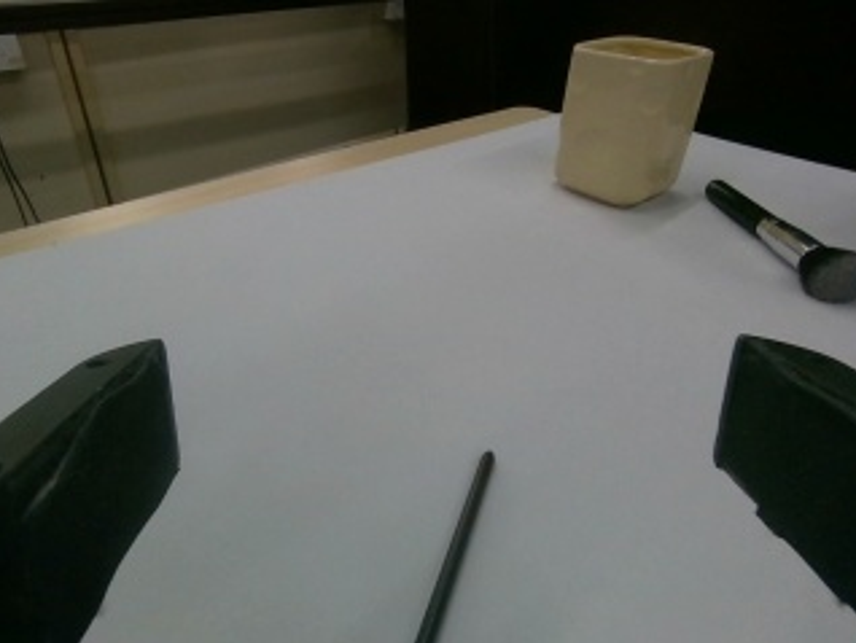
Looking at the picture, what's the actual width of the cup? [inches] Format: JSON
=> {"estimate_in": 3.7}
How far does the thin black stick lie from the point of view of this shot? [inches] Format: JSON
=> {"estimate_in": 7.6}
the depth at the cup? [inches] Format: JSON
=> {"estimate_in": 15.6}
